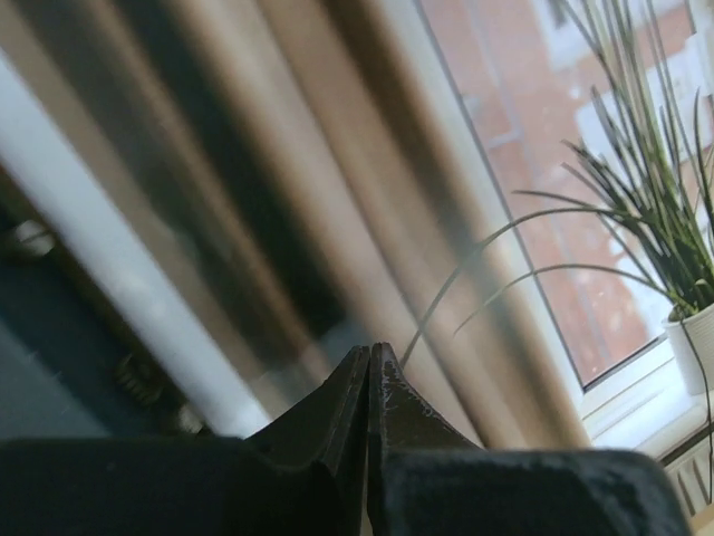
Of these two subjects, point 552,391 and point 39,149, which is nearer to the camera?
point 39,149

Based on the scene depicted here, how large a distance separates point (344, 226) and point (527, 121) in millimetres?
76

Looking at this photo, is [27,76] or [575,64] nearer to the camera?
[27,76]

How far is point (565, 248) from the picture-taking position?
18.3 cm

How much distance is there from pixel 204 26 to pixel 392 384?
0.383 ft

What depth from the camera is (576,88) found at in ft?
0.555

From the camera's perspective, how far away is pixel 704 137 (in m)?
0.184

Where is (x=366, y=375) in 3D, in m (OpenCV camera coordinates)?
(0.002, 0.025, 0.113)

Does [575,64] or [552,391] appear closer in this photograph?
[575,64]

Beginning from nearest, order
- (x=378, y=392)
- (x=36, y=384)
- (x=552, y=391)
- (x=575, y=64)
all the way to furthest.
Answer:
(x=378, y=392) < (x=36, y=384) < (x=575, y=64) < (x=552, y=391)

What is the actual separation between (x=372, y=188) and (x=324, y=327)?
2.03 inches

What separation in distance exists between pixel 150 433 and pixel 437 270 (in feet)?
0.353

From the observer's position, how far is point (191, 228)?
156 mm

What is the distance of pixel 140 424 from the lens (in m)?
0.147

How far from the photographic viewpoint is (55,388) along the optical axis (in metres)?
0.124

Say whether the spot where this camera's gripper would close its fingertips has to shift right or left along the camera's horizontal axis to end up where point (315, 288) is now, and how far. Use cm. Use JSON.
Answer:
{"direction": "left", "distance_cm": 1.9}

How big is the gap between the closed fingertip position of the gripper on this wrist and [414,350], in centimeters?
3.7

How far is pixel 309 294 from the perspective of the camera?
0.168 metres

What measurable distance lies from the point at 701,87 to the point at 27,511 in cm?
23.3

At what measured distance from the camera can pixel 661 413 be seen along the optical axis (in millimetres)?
213

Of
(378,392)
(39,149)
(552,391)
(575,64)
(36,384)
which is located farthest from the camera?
(552,391)

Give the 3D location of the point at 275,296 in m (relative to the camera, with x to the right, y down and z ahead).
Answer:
(-0.027, 0.010, 0.166)

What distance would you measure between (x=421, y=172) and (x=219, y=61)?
72mm

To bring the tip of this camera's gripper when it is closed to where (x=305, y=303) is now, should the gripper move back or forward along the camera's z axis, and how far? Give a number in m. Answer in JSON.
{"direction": "forward", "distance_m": 0.020}

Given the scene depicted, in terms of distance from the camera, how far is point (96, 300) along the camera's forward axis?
0.155m

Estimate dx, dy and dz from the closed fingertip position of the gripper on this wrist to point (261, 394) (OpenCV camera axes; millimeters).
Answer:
(-38, 18, 25)

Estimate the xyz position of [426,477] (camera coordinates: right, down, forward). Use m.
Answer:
(0.005, 0.014, 0.031)
